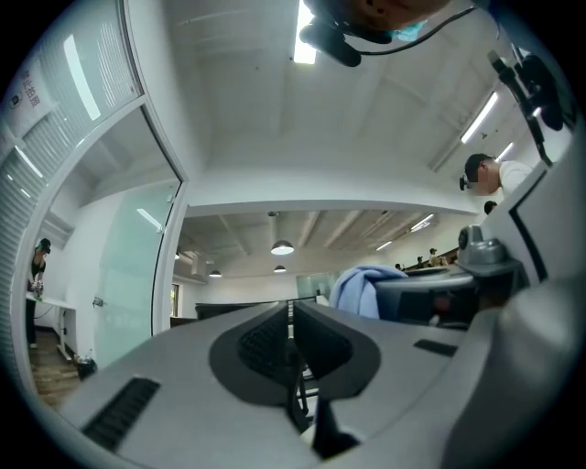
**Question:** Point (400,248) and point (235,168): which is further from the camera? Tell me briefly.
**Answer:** Point (400,248) is deeper.

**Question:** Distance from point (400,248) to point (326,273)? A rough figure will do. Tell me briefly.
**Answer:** Looks like 4.2 m.

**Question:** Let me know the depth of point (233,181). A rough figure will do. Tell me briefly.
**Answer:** Looks like 1.5 m.

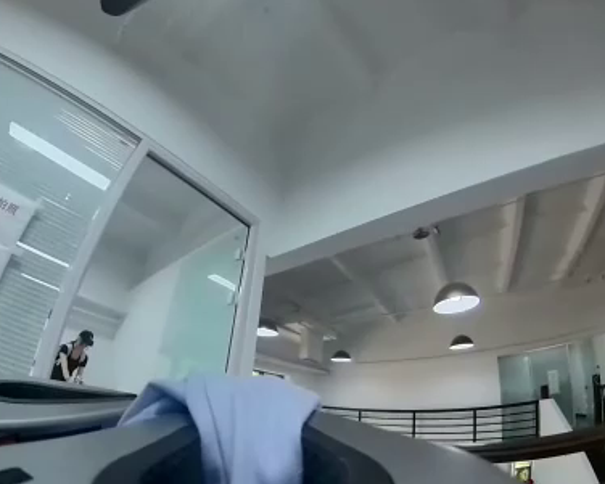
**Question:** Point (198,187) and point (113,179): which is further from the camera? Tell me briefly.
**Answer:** Point (198,187) is deeper.

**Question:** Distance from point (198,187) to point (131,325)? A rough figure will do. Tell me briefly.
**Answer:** Looks like 0.9 m.

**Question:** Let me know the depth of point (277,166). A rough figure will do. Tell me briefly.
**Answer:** Looks like 2.4 m.

